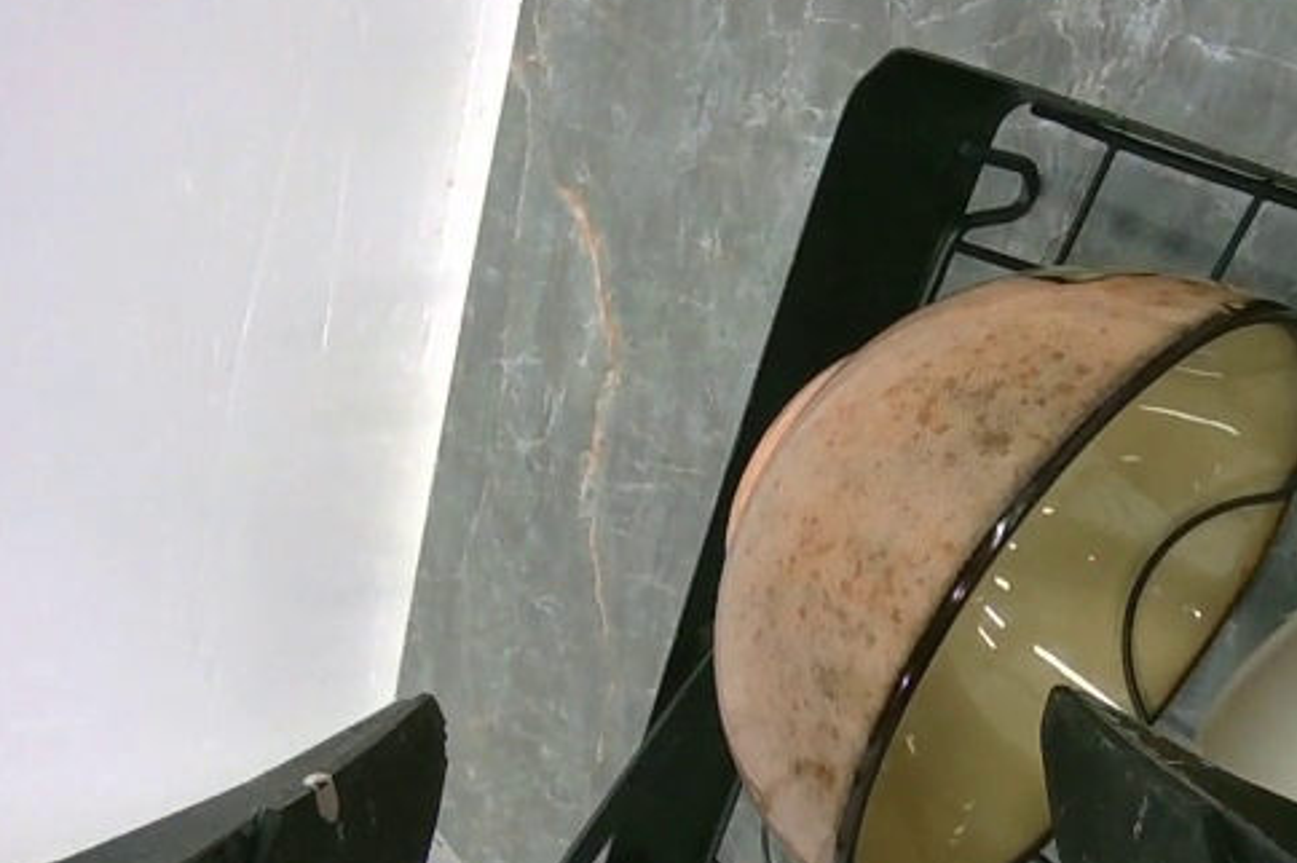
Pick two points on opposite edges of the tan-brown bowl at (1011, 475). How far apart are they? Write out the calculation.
True size ≈ 10.5 cm
Edges: (761, 805), (1209, 282)
Size in the image = √((1209 − 761)² + (805 − 282)²) = 689 px
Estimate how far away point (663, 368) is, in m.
0.383
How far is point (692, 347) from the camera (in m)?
0.369
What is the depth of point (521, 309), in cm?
44.5
